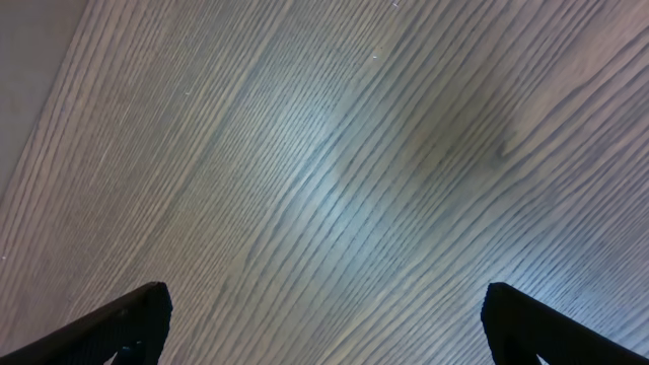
The spot at pixel (347, 293) has a depth from the camera of 11.7 in.
The spot at pixel (457, 126) has a depth from the camera of 10.2 in.
The spot at pixel (330, 73) has a depth from the camera of 10.6 in.
The spot at pixel (607, 227) has a depth from the camera of 9.8 in.
